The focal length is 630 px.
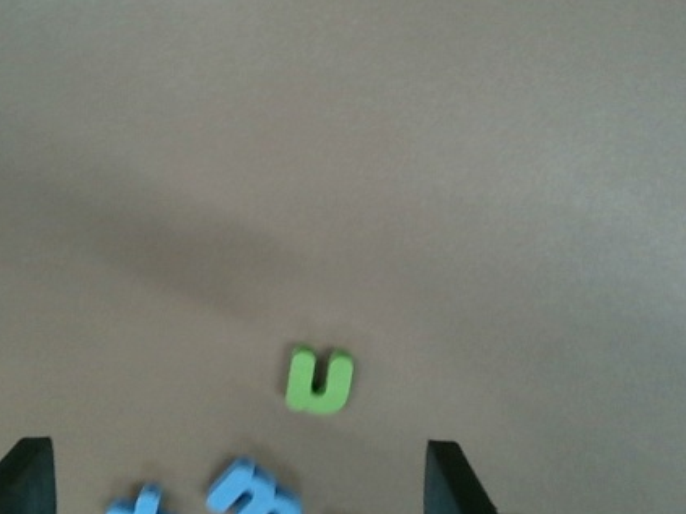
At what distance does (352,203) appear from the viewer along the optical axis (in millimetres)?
232

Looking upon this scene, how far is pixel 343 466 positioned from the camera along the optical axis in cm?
25.9

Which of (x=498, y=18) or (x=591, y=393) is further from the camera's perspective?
(x=591, y=393)

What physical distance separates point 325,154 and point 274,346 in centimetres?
7.6

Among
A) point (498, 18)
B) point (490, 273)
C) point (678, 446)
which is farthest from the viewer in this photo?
point (678, 446)

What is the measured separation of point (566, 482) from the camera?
0.874 feet

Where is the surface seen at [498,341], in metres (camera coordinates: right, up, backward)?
(0.059, -0.032, -0.249)

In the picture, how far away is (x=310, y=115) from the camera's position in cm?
22.3

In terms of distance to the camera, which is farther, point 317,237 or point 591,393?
point 591,393

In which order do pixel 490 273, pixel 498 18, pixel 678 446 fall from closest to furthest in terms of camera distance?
pixel 498 18, pixel 490 273, pixel 678 446

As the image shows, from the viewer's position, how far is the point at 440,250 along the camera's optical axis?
0.24 m

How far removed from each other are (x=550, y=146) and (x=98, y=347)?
0.610 feet

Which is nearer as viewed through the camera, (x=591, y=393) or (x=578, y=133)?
(x=578, y=133)

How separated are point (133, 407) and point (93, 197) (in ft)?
0.28

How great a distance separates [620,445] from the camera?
264 mm

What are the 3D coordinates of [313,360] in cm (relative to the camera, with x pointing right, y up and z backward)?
(-1.2, -3.9, -24.0)

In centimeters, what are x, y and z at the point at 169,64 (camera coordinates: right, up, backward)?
(-6.1, 6.8, -21.5)

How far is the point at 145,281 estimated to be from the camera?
23.4 cm

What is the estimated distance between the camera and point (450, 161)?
231 millimetres

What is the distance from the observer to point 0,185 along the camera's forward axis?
0.22m

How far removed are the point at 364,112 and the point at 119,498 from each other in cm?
18.5

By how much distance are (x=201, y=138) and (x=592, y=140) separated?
140 millimetres

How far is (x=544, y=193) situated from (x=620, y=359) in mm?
73
